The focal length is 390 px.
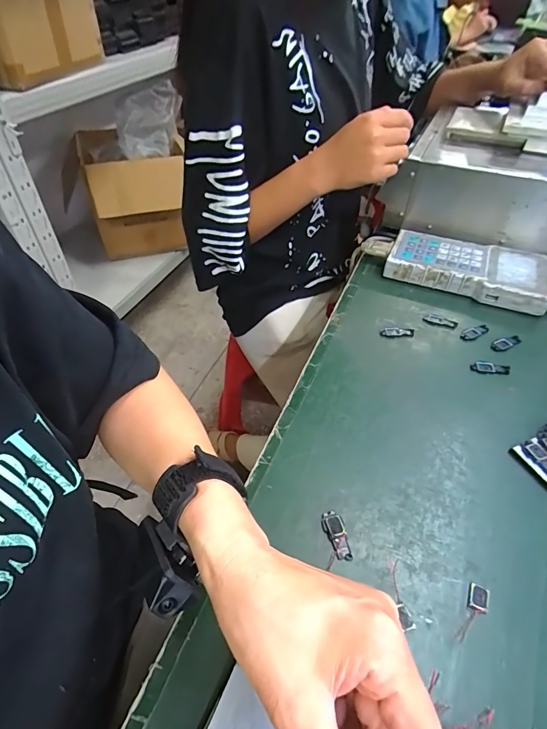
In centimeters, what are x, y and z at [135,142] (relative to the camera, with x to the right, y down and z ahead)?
(-44.2, -69.5, 127.9)

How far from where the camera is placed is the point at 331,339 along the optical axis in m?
0.47

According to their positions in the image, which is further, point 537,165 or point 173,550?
point 537,165

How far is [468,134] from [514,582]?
578 mm

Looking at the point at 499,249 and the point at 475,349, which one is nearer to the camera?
the point at 475,349

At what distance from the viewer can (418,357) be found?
45.7cm

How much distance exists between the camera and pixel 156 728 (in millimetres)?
217

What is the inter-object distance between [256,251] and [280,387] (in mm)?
277

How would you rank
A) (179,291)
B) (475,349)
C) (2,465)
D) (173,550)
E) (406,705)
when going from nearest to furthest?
(406,705), (2,465), (173,550), (475,349), (179,291)

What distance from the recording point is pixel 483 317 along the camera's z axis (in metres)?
0.50

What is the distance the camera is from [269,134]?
1.972 ft

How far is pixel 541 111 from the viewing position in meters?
0.57

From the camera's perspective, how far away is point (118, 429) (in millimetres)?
297

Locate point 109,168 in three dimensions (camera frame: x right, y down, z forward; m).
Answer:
(-0.516, -0.604, 1.248)

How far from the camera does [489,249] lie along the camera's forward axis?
22.06 inches

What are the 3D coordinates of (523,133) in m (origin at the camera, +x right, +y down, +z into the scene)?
(0.326, -0.300, 0.553)

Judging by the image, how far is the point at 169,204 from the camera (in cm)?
125.1

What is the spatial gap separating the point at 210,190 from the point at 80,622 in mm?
555

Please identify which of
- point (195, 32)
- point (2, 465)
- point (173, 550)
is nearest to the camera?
point (2, 465)

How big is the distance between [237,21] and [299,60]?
0.293ft

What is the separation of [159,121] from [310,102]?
0.94 metres

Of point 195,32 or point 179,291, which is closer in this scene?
point 195,32

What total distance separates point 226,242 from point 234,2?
10.61 inches
